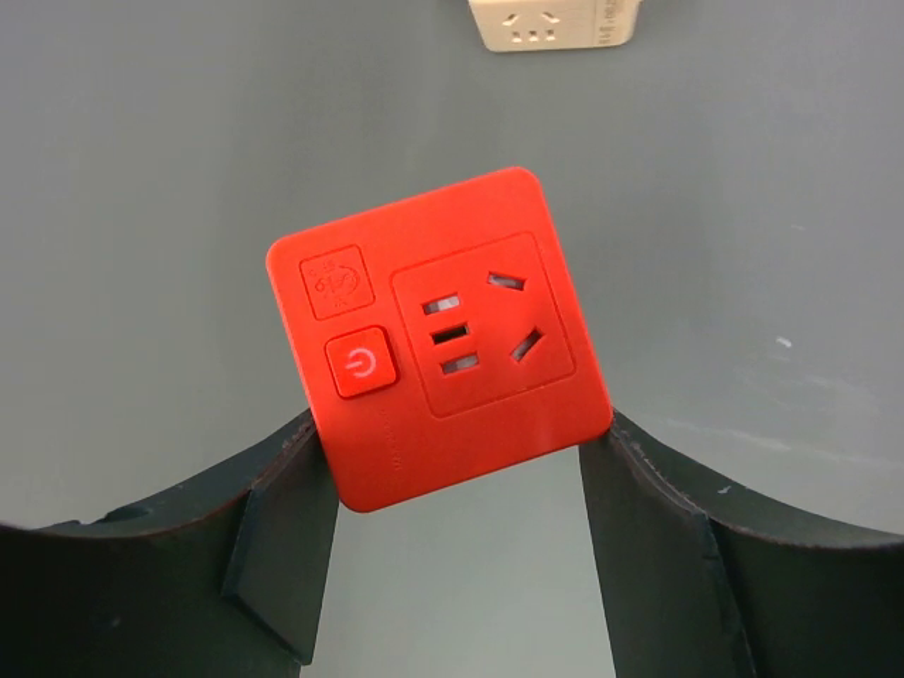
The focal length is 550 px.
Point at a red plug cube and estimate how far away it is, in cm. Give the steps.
Pixel: (431, 311)
Endpoints: (304, 381), (576, 294)
Size in pixels = sqrt((576 - 304)^2 + (381 - 294)^2) = 286 px
Actual size: about 5.8 cm
Distance from the camera = focal length * actual size / size in pixels = 550 * 5.8 / 286 = 11.2 cm
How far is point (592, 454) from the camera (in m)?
0.13
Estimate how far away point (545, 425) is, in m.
0.11
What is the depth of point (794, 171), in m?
0.21
